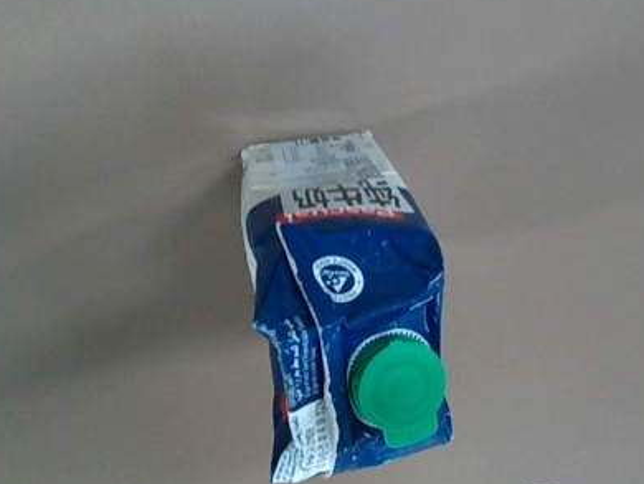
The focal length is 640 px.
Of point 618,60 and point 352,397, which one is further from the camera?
point 618,60

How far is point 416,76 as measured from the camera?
1.211 ft

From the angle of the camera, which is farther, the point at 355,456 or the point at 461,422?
the point at 461,422

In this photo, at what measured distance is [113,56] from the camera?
0.35 metres

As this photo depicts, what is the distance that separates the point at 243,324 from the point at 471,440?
7.79 inches

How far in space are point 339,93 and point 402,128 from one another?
4.3cm

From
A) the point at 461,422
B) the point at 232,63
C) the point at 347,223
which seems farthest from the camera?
the point at 461,422

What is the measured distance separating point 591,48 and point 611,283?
16.3 centimetres

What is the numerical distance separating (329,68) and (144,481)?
0.30 metres

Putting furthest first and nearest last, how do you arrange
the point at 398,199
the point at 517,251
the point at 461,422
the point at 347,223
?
the point at 461,422
the point at 517,251
the point at 398,199
the point at 347,223

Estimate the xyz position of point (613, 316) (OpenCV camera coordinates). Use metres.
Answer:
(0.211, 0.054, 0.444)

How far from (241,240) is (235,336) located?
6.6 cm

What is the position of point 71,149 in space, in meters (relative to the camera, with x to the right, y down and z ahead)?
(-0.136, -0.050, 0.364)

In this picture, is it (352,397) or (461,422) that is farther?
(461,422)

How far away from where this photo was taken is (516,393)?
460mm

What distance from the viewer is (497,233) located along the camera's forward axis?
411mm

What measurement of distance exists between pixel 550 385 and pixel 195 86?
1.060ft

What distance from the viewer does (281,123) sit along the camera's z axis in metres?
0.37

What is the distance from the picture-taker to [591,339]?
450 millimetres

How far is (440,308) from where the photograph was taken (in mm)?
217

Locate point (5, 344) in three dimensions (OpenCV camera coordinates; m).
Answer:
(-0.191, 0.062, 0.401)

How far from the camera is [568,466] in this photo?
0.49m

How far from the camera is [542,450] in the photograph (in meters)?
0.48
